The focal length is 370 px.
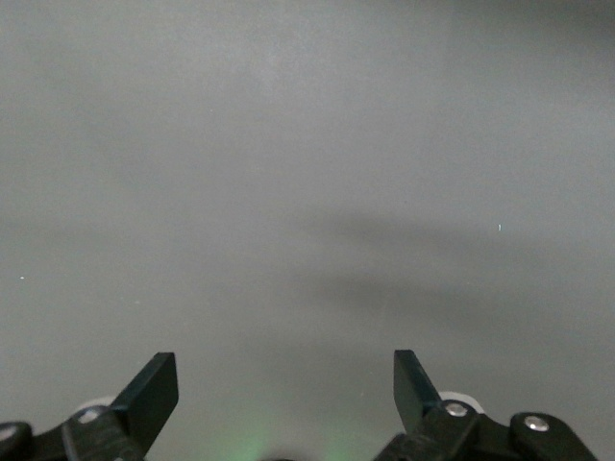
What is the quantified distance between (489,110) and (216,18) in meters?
0.36

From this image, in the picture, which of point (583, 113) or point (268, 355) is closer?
point (583, 113)

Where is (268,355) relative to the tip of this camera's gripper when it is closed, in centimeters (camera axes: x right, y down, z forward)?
(-5.7, 13.3, 43.5)

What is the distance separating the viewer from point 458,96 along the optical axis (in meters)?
0.47

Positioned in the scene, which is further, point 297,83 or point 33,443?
point 297,83

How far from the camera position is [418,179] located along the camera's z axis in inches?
19.74

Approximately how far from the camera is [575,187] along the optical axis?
0.49m

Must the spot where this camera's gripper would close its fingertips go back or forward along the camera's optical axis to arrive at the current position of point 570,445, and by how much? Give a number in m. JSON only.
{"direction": "back", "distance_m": 0.074}

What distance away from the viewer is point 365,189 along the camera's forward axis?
1.675ft

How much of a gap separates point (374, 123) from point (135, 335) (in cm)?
49.8

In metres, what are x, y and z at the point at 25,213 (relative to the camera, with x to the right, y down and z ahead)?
(-0.431, -0.032, 0.558)

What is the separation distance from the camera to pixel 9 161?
53.6cm

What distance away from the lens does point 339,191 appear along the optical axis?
51.4 cm

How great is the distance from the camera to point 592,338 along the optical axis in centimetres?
55.0

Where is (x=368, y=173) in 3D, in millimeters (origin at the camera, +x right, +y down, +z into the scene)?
(78, -83, 504)

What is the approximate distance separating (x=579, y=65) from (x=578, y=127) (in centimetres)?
7.3

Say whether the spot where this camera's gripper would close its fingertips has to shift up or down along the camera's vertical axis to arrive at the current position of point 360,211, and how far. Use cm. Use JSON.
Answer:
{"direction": "up", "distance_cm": 9.4}

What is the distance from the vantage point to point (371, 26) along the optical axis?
1.485 ft

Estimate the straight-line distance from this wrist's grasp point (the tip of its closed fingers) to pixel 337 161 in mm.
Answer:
377

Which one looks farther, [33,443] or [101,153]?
[101,153]

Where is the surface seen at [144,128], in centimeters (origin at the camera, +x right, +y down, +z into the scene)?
(-22.8, -14.6, 50.9)

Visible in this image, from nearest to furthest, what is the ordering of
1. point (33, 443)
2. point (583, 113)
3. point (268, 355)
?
point (33, 443)
point (583, 113)
point (268, 355)

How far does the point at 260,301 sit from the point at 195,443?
1.038ft

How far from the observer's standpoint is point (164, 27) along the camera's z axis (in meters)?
0.47

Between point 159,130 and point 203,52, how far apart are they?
11.8 cm

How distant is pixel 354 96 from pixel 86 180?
0.40 meters

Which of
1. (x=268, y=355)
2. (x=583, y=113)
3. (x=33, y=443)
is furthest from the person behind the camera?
(x=268, y=355)
